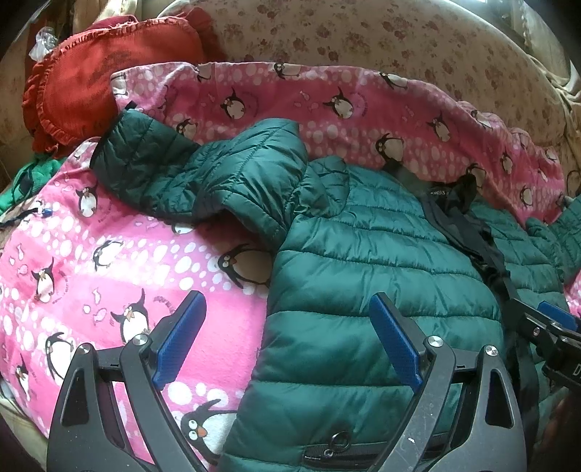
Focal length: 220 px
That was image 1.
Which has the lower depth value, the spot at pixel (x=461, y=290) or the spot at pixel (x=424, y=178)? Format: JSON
{"answer": "spot at pixel (x=461, y=290)"}
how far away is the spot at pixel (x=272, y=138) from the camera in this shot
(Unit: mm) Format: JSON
{"answer_mm": 206}
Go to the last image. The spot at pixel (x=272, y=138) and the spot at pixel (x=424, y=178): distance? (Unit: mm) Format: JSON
{"answer_mm": 283}
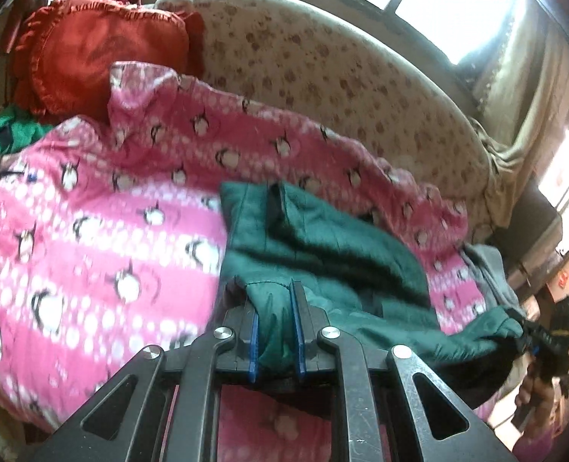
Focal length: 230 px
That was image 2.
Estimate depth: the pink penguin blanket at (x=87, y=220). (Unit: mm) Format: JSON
{"answer_mm": 263}
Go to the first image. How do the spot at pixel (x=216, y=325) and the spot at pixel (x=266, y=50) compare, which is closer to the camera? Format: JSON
{"answer": "spot at pixel (x=216, y=325)"}
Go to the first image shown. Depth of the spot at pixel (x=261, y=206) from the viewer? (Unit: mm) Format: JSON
{"answer_mm": 168}
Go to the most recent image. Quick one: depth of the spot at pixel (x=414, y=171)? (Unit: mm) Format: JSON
{"answer_mm": 598}
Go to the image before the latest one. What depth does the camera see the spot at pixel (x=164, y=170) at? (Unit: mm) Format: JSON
{"answer_mm": 298}
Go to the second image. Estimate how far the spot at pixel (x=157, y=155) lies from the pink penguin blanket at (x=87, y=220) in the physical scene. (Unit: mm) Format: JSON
{"answer_mm": 210}
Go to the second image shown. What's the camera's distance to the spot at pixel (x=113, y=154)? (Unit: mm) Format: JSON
{"answer_mm": 331}
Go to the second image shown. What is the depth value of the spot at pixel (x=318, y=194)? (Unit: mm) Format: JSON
{"answer_mm": 531}
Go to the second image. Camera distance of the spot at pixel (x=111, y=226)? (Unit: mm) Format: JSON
{"answer_mm": 279}
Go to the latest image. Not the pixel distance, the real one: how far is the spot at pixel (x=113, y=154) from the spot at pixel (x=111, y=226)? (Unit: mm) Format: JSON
{"answer_mm": 155}
